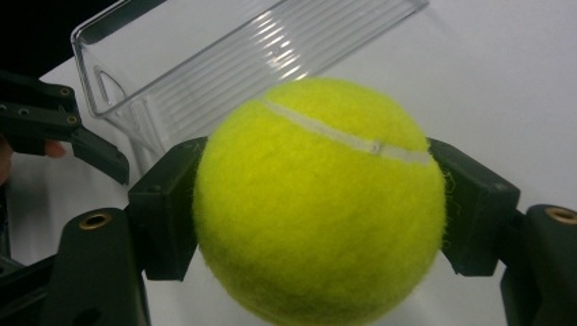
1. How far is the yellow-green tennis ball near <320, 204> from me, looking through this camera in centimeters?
6.3
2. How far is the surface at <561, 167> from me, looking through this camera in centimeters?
16.7
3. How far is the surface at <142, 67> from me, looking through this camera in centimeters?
29.5
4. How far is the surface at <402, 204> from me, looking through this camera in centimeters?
6.7
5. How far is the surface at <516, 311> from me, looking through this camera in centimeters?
6.4
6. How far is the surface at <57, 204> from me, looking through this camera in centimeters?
24.5
